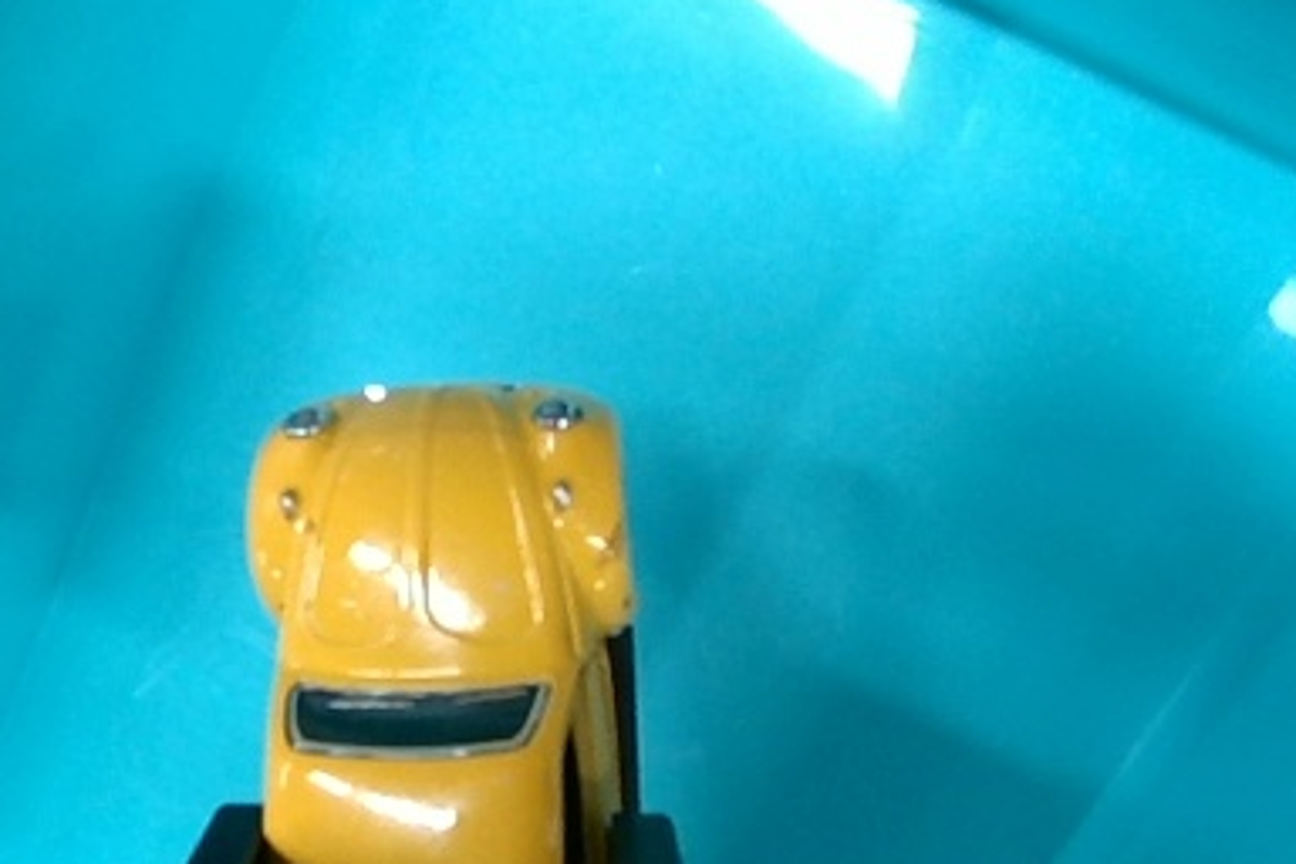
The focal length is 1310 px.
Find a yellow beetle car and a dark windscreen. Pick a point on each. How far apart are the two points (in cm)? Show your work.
Yellow beetle car: pixel (440, 558), depth ≈ 15.6 cm
Dark windscreen: pixel (359, 723), depth ≈ 15.2 cm
Difference in the image plane ≈ 2.1 cm
Depth difference = 15.6 - 15.2 = 0.4 cm
Distance = √(difference in the image plane² + depth difference²) = √(2.1² + 0.4²) = 2.1 cm
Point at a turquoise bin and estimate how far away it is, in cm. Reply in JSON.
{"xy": [1058, 237], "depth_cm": 24.3}
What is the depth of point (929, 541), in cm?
26.0
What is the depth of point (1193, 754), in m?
0.245
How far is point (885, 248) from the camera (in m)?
0.251
